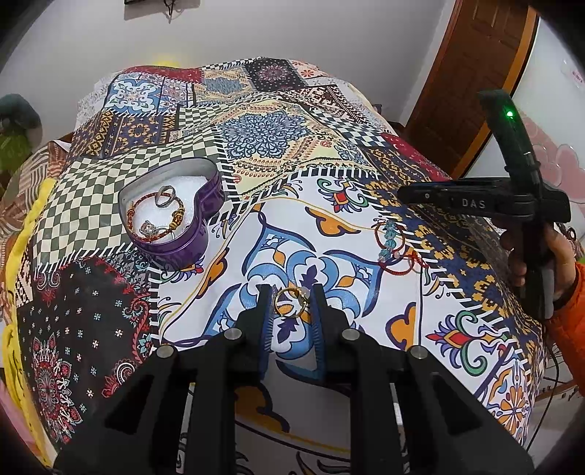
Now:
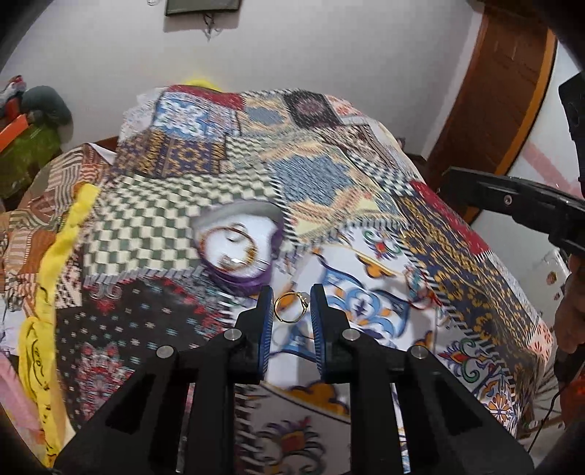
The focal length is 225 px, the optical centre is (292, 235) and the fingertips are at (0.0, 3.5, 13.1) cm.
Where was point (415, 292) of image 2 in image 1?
[389, 251]
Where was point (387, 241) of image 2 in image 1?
[348, 191]
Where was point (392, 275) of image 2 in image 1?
[355, 231]
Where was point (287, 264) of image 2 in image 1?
[223, 227]
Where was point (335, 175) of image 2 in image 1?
[289, 128]
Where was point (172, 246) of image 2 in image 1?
[108, 223]
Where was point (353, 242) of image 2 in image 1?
[302, 192]
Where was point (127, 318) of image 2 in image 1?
[64, 306]
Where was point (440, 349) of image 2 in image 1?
[428, 327]
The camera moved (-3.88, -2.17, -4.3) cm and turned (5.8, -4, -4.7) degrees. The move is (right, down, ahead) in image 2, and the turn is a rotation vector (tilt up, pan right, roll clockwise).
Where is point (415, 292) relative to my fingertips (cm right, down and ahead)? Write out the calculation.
Same point in image 1: (389, 251)
Lens distortion: too large to triangulate
Depth by eye ≈ 18.4 cm
Right of the camera ≈ 11.5 cm
Down from the camera ≈ 5.4 cm
Offset = (right, down, depth) - fingertips = (11.5, 5.4, 18.4) - (0.0, 3.5, 13.1) = (11.5, 1.9, 5.3) cm
Is that point where the fingertips would close? no
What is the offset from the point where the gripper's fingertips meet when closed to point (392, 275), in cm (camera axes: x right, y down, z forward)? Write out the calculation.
Same point in image 1: (355, 231)
Lens distortion: too large to triangulate
Depth by eye ≈ 19.9 cm
Right of the camera ≈ 9.5 cm
Down from the camera ≈ 3.9 cm
Offset = (right, down, depth) - fingertips = (9.5, 3.9, 19.9) - (0.0, 3.5, 13.1) = (9.5, 0.4, 6.8) cm
Is that point where the fingertips would close? no
